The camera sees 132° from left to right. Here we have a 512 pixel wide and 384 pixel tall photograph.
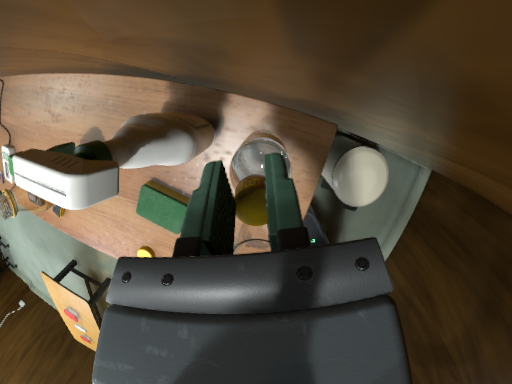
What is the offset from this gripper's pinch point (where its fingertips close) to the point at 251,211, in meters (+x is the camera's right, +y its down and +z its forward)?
(0.001, 0.019, 0.015)

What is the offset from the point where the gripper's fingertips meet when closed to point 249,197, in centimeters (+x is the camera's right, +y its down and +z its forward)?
(0.0, 0.9, 1.2)

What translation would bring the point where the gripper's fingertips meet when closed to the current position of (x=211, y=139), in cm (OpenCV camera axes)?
(-6.3, -7.3, 19.1)

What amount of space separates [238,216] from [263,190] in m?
0.025

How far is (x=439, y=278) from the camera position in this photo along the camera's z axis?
0.764 m

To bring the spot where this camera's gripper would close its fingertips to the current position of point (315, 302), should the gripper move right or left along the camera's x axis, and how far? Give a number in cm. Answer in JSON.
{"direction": "right", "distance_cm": 2.0}

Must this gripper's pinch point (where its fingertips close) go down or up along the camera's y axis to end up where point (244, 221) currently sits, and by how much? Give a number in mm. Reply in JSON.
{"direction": "down", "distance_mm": 26}

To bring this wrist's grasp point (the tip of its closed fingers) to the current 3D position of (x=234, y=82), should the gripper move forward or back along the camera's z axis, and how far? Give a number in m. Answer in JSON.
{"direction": "forward", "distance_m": 0.142}

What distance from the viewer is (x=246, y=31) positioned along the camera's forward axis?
62mm

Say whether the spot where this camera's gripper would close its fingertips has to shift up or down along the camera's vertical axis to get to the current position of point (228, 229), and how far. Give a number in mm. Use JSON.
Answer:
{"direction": "down", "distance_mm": 26}

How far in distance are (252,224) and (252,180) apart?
0.030m

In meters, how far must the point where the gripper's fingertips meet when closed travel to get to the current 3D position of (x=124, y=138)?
0.128

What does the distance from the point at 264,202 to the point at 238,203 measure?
1.7 centimetres

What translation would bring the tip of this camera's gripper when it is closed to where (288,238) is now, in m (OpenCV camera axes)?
(0.016, 0.022, -0.056)

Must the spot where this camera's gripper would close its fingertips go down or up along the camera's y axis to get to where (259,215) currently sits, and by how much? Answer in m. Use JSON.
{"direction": "down", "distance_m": 0.022}

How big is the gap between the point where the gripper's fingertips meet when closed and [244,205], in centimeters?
2.0

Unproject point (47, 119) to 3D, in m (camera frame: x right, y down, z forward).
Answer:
(-0.492, -0.171, 0.337)

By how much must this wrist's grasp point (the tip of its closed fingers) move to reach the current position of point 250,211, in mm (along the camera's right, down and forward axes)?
(1, 19, 15)

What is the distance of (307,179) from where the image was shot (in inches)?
14.18

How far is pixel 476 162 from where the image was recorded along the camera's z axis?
0.110m
